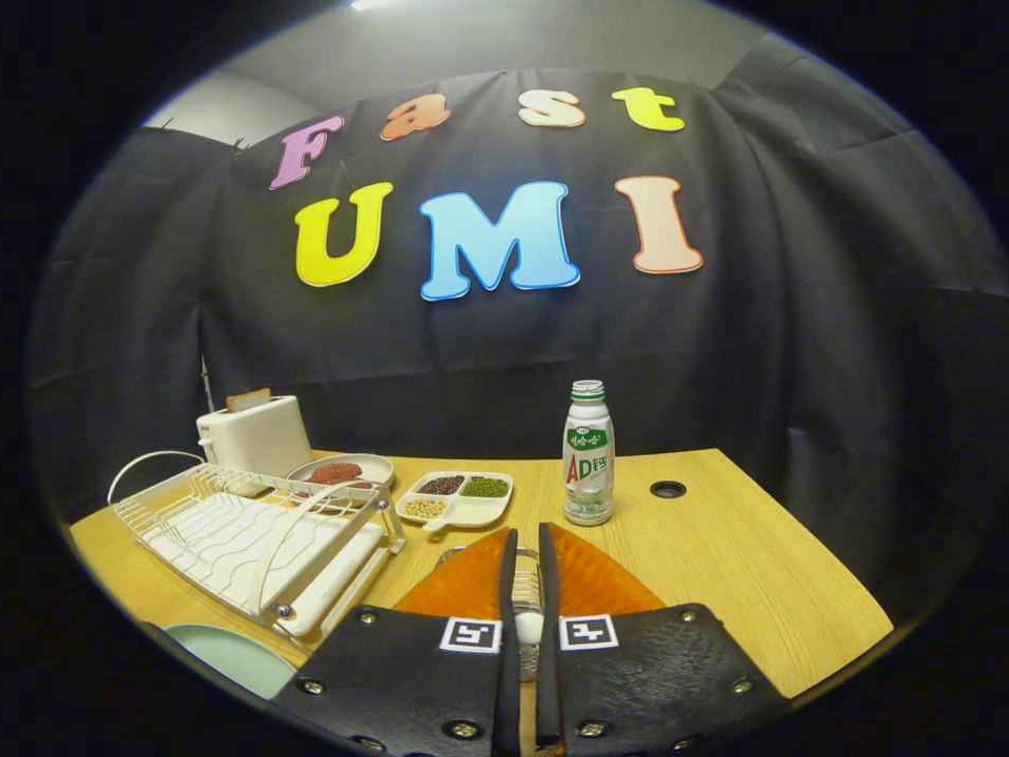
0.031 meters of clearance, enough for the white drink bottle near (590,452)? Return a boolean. false
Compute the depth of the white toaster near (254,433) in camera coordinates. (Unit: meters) 0.443 meters
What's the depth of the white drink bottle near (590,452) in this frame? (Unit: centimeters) 36.4 centimeters
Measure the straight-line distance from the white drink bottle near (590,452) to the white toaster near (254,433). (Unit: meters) 0.545 meters
